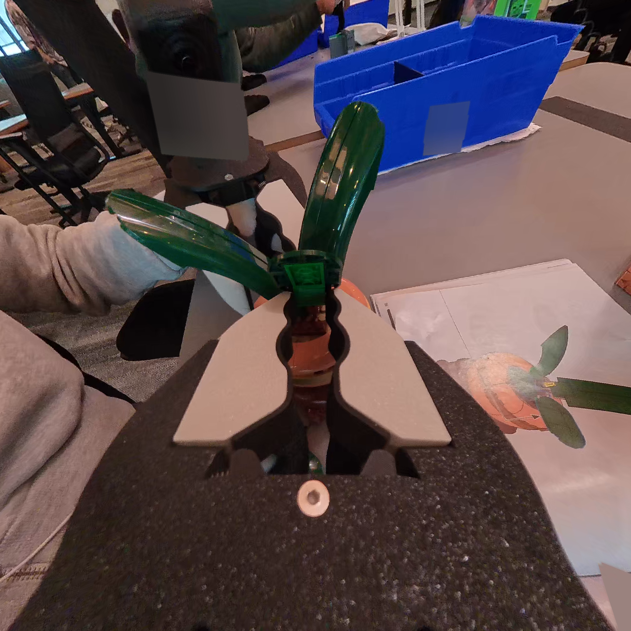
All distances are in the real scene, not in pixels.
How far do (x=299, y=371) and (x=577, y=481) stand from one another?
15.5 cm

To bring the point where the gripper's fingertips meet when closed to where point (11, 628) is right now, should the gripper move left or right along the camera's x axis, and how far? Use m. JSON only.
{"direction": "left", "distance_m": 0.043}

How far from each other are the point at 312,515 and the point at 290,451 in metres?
0.140

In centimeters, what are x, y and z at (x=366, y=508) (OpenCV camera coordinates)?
(0.9, 3.5, 4.8)

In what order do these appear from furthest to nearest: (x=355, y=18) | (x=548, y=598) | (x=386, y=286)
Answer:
(x=355, y=18) > (x=386, y=286) > (x=548, y=598)

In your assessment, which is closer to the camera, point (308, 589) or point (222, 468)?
point (308, 589)

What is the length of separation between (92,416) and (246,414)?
0.914 feet

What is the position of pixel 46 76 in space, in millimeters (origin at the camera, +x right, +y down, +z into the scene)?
(-1696, -1509, 1671)

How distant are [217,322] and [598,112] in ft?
1.998

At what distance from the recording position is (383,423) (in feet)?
0.219

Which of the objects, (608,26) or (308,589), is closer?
(308,589)

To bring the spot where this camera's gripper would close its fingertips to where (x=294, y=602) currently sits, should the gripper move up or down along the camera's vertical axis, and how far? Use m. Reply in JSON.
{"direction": "down", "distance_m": 0.052}

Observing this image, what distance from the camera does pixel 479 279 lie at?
244 mm

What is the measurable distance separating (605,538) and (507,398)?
0.073 m

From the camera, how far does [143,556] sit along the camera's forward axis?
4.2 cm

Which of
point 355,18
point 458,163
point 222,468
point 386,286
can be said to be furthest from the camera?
point 355,18

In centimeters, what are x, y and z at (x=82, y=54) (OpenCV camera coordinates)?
(-55.0, -61.7, 62.4)

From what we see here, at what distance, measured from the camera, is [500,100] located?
0.349 m

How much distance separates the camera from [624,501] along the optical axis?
129 millimetres

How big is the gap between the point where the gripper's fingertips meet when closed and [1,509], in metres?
0.249

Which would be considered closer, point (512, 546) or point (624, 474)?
point (512, 546)

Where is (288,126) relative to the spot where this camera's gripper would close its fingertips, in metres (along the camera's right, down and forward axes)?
(-0.057, -0.406, 0.439)

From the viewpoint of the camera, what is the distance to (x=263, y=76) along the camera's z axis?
3.050 feet

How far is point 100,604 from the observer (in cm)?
3.8

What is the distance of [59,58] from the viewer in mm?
3287

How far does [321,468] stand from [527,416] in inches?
5.31

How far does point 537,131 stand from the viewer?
387mm
